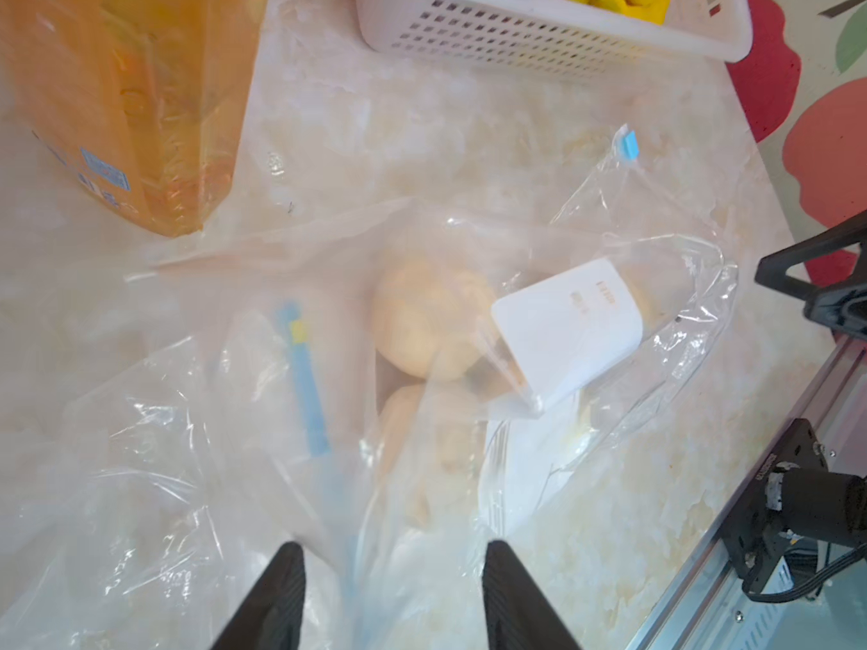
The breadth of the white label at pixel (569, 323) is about 4.8 cm.
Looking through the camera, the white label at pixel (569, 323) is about 19.5 cm away.
